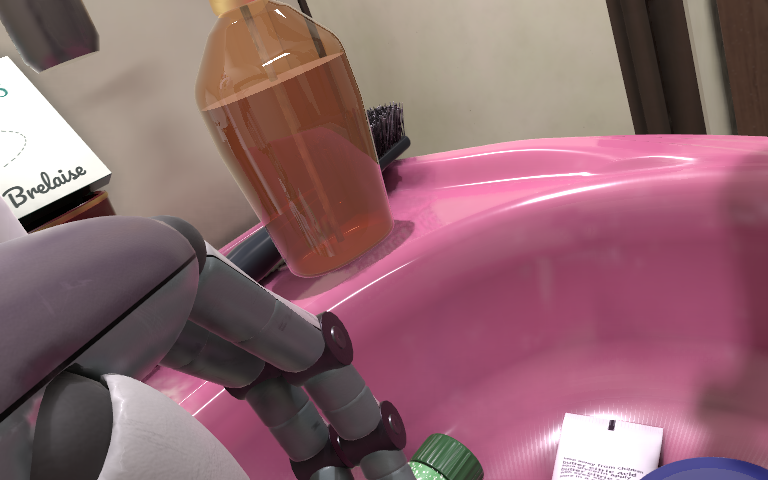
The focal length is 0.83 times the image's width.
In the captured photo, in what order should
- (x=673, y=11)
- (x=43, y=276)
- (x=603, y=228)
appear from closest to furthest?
1. (x=43, y=276)
2. (x=603, y=228)
3. (x=673, y=11)

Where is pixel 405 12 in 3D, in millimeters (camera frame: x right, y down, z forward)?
(65, -684, 1936)

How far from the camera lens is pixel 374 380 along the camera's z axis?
0.986 ft

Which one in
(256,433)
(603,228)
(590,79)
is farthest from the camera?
(590,79)

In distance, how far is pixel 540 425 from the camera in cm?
31.2

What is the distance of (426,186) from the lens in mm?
379

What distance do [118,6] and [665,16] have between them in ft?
3.260

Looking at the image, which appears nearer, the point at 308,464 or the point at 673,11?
the point at 308,464

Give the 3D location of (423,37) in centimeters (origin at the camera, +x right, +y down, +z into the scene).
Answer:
(11.9, -61.1, 194.3)

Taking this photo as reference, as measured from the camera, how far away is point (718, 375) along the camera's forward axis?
283 millimetres

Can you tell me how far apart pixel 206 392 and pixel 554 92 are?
1693mm

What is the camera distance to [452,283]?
314 millimetres

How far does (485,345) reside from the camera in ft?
1.056

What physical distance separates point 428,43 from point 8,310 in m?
1.969

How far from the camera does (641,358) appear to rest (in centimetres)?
30.6

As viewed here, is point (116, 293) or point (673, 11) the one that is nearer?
point (116, 293)

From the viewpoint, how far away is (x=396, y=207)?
0.373 m

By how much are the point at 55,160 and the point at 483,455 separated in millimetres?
236

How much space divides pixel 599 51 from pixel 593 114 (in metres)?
0.172

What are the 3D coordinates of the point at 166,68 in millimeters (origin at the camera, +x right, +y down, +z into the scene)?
(-121, -95, 358)

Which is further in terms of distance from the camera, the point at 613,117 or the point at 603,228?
the point at 613,117

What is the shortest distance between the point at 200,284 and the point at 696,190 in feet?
0.723

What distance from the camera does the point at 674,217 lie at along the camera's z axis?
280 mm
